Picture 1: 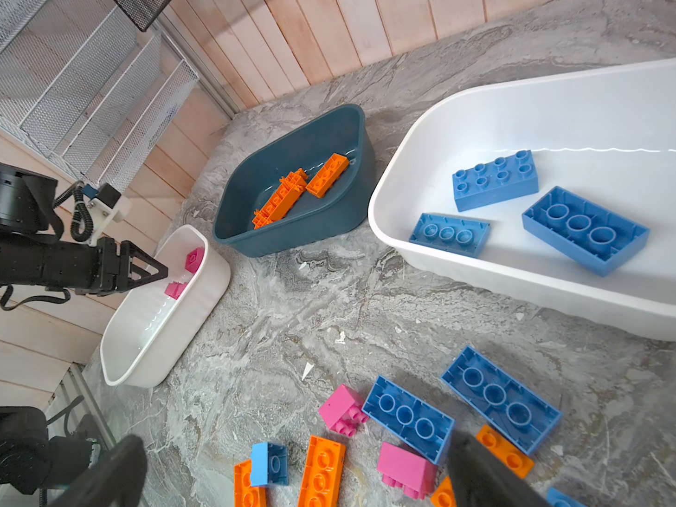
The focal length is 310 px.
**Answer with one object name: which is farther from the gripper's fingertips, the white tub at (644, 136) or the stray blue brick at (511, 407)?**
The white tub

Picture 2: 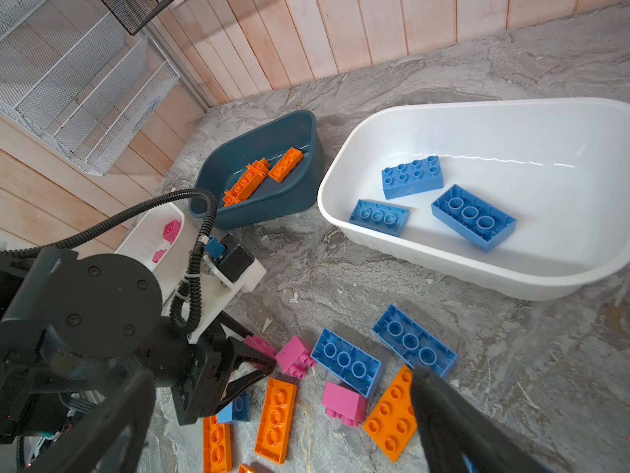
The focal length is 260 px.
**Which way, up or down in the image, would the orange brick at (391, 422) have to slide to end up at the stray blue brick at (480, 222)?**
Up

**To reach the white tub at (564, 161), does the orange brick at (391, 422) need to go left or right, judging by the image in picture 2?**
Right

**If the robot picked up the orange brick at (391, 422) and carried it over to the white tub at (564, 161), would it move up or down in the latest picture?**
Up

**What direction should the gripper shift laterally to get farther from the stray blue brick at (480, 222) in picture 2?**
Left

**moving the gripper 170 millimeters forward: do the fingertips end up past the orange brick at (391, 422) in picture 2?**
Yes

